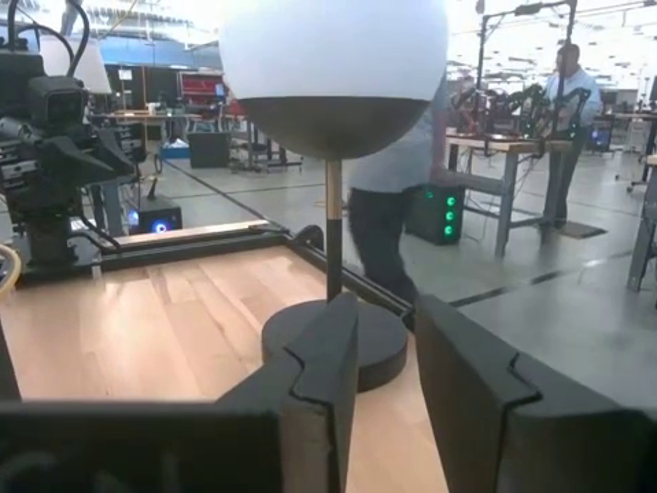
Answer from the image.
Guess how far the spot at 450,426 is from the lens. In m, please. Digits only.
0.08
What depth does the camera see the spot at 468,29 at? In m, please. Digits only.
4.44
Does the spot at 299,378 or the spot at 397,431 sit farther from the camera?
spot at 397,431
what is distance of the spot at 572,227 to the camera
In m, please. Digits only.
4.07
